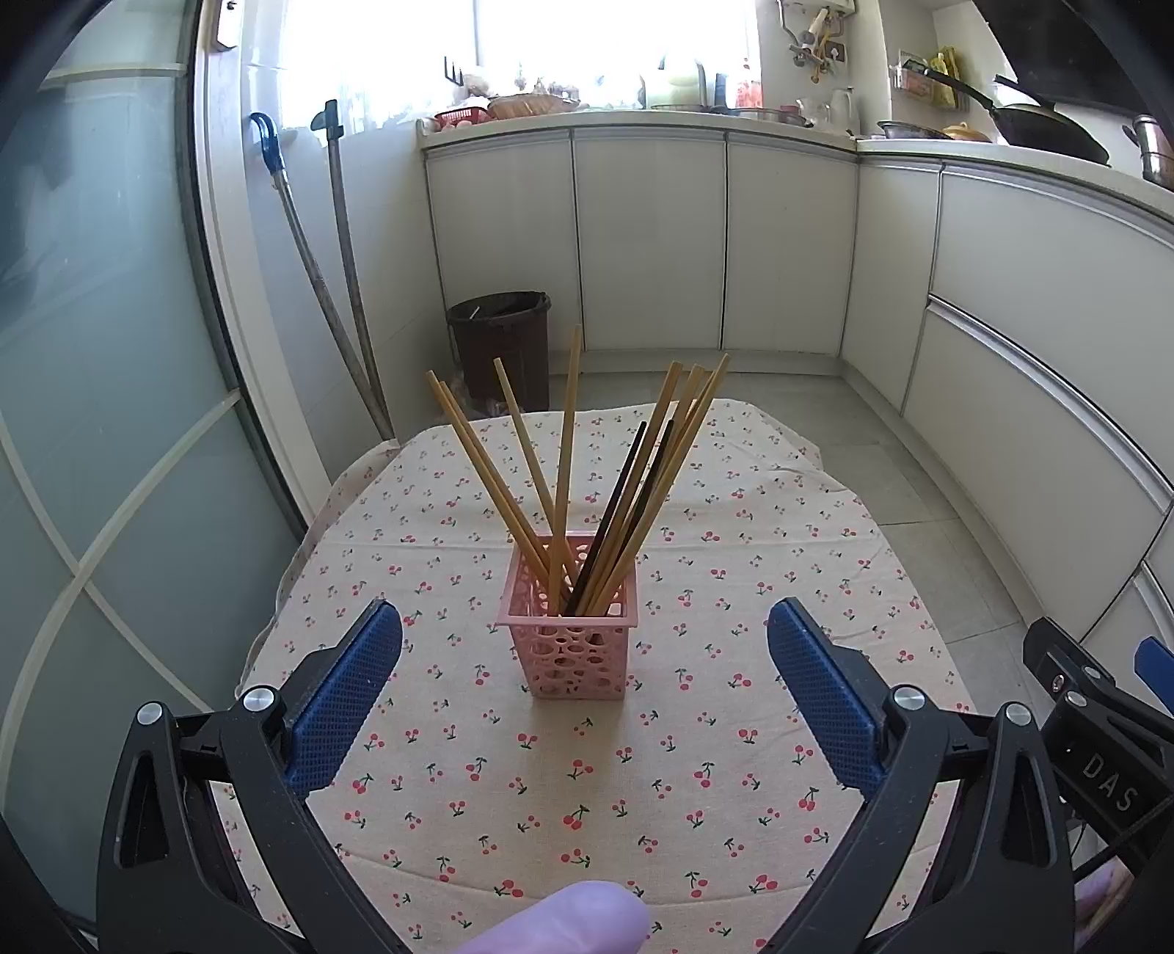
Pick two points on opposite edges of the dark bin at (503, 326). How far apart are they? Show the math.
Physical size ~ 21.7 cm
Edge pixels: (458, 350), (547, 351)
Size in the image = sqrt((547 - 458)**2 + (351 - 350)**2) = 89 px
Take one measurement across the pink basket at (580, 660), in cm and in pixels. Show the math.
Physical size ~ 7.5 cm
Edge pixels: (498, 617), (628, 640)
Size in the image = sqrt((628 - 498)**2 + (640 - 617)**2) = 132 px
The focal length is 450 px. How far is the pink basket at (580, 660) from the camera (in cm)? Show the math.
Depth = focal length * physical size / size in the image = 450 * 7.5 / 132 = 25.6 cm
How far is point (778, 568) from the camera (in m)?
0.378
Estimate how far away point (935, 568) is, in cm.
65.3
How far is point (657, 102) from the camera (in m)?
1.146
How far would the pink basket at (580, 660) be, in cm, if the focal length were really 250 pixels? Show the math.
Depth = focal length * physical size / size in the image = 250 * 7.5 / 132 = 14.2 cm
